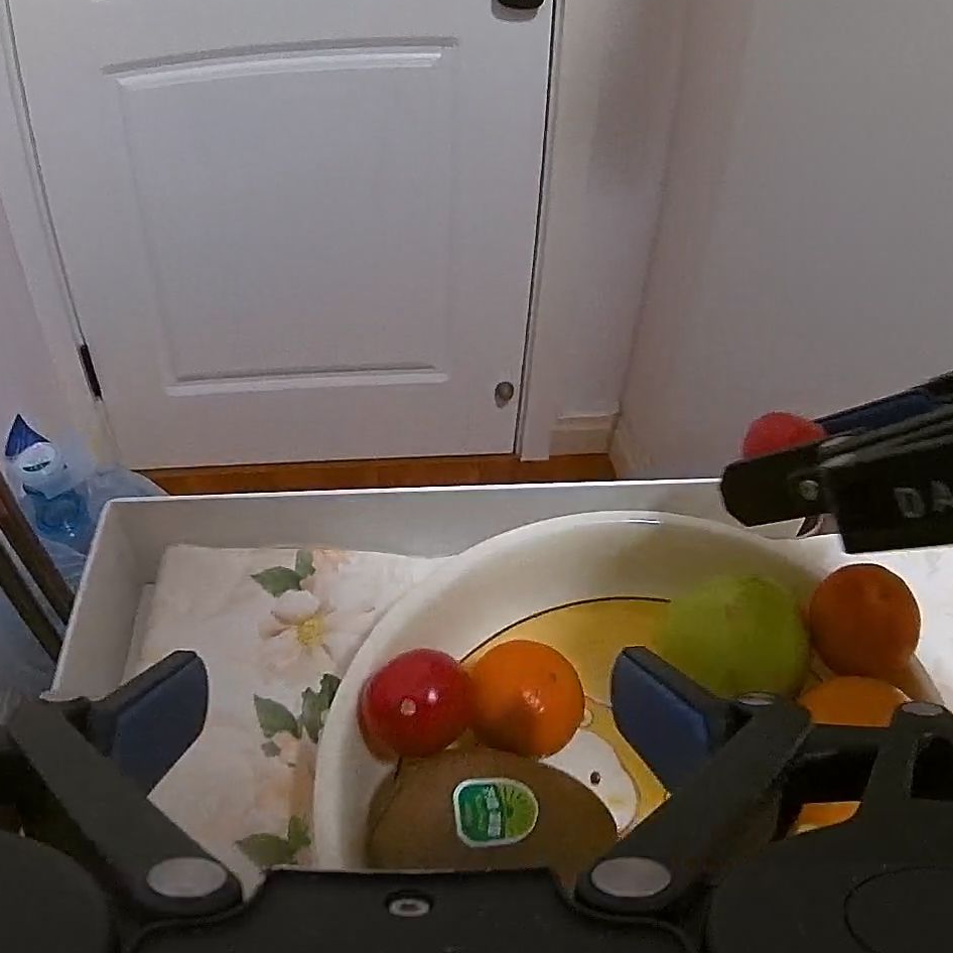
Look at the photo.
- For the quickest grab of the green pear, should the gripper parked at the right or left edge of the picture be used?
- right
- If the picture were gradually cropped from its right side, which of the green pear or the red fruit at pixel (416, 701) would survive longer?
- the red fruit
